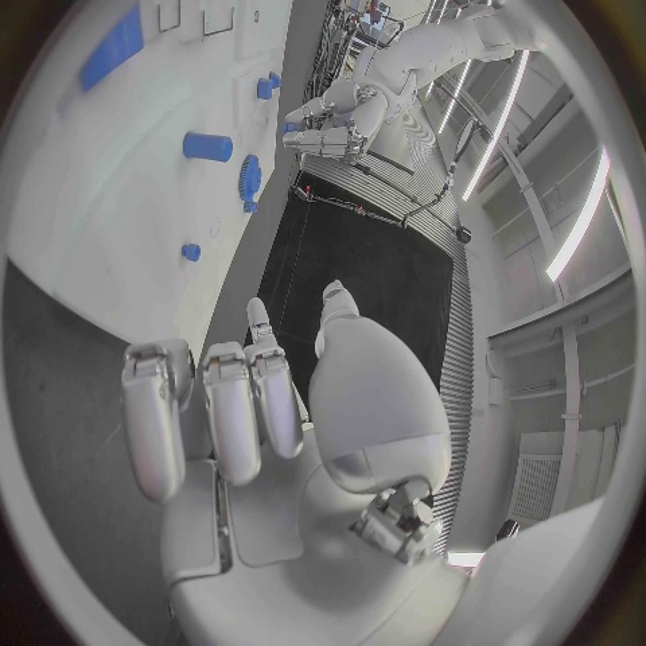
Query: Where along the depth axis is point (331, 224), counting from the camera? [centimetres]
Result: 117.6 cm.
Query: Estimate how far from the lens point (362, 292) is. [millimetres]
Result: 1167 mm.
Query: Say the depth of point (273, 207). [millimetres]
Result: 557 mm.
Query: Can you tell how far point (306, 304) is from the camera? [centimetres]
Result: 111.5 cm.
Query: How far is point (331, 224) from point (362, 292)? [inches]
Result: 17.1 in.
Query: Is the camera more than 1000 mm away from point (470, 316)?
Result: Yes.
